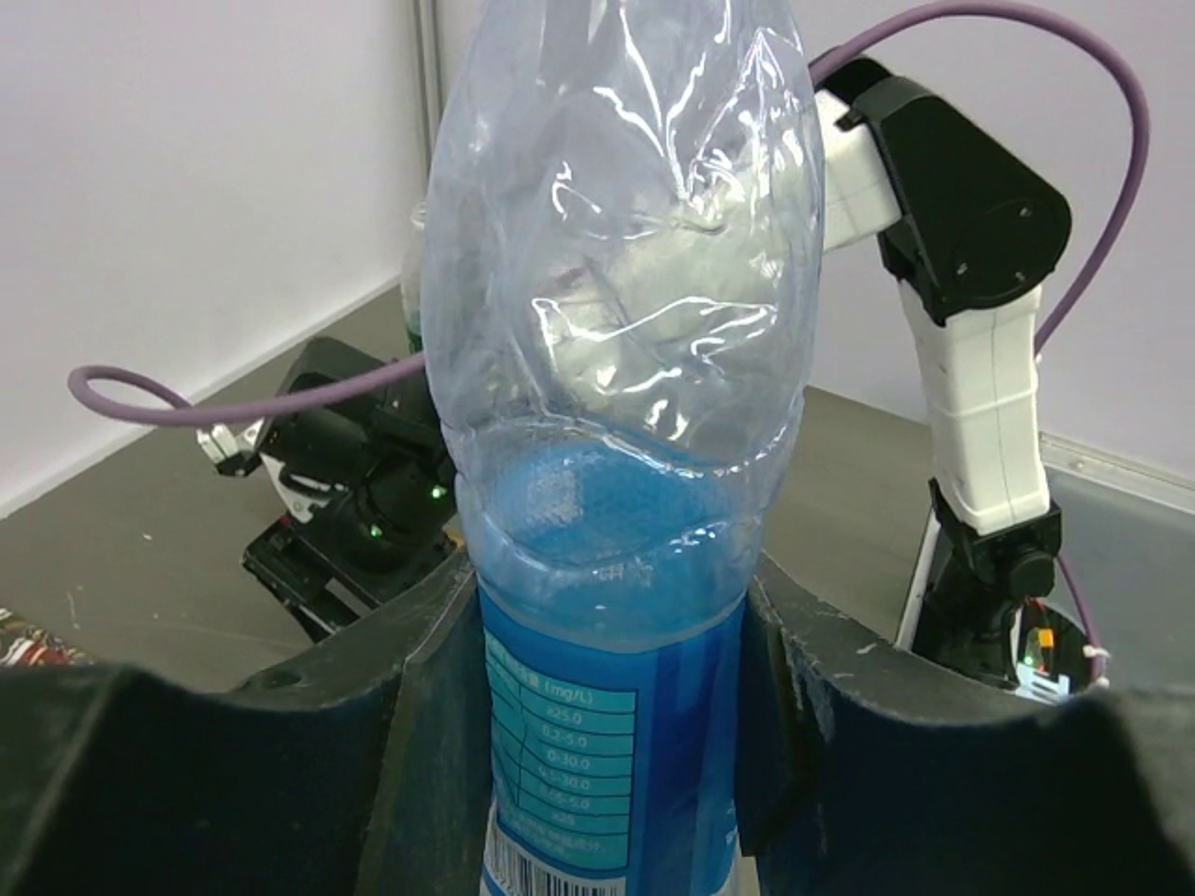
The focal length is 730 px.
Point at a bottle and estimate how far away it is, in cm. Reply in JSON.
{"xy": [624, 251], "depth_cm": 8.7}
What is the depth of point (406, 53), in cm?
88.4
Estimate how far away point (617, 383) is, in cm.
8.9
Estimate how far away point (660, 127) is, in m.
0.086
